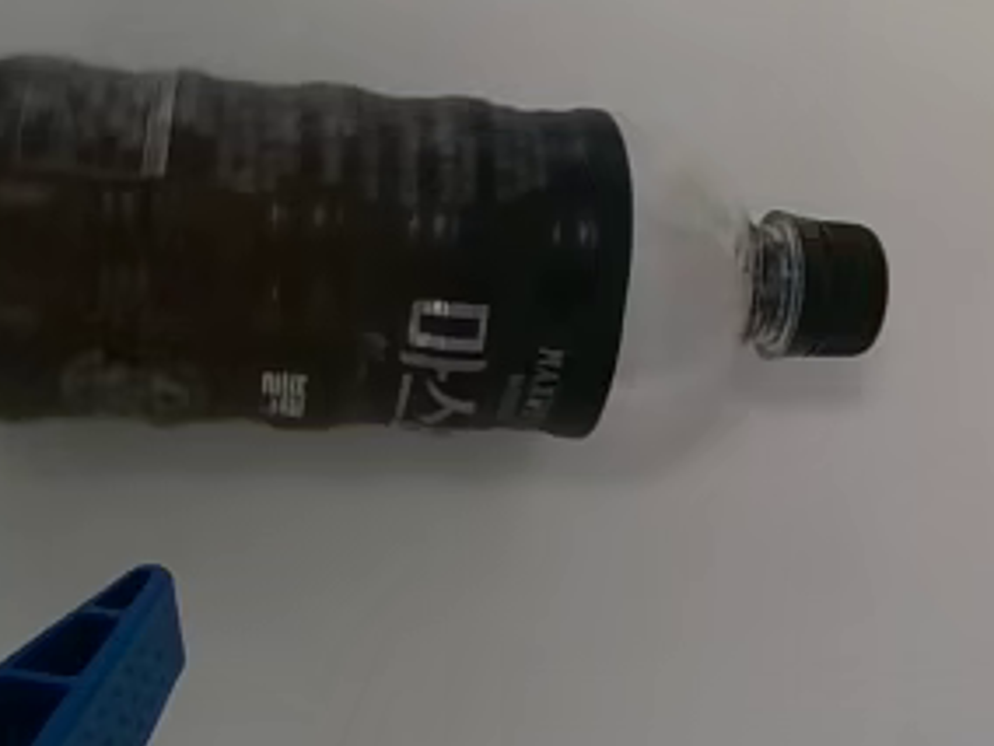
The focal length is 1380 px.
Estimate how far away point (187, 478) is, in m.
0.29
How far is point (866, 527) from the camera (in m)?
0.33
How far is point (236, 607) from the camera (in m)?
0.28
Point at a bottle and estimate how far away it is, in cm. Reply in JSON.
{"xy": [61, 236], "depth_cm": 23.4}
